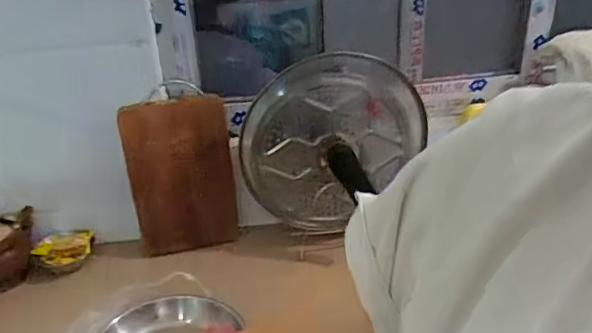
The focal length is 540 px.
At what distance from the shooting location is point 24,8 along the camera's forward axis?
1.035 m

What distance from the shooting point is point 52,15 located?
104.4cm

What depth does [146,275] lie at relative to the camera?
1.008 metres

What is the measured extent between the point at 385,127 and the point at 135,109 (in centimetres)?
43.1

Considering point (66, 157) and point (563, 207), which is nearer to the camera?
point (563, 207)

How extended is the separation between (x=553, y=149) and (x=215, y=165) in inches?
32.34

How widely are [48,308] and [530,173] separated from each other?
0.933 metres

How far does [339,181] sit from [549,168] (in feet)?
2.425

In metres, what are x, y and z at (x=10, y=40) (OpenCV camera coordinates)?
(-0.609, -0.267, 1.140)

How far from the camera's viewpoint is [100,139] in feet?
3.275

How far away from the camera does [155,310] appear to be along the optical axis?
2.608 ft

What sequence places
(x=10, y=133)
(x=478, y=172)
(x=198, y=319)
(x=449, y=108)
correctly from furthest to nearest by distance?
1. (x=449, y=108)
2. (x=10, y=133)
3. (x=198, y=319)
4. (x=478, y=172)

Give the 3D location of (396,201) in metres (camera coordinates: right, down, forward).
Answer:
(0.050, 0.017, 0.275)

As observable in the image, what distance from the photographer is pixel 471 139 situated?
249 millimetres

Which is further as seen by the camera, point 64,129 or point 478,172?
point 64,129

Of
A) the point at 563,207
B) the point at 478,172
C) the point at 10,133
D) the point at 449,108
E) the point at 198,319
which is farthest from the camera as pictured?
the point at 449,108

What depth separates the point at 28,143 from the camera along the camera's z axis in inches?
36.66

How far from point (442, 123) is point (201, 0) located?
485 mm

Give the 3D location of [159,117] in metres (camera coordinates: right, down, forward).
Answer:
(-0.233, -0.084, 0.924)

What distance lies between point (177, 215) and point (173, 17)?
0.365 meters

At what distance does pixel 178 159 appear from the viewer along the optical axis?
963 mm

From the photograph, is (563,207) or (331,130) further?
(331,130)

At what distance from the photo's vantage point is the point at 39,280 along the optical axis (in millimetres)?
935
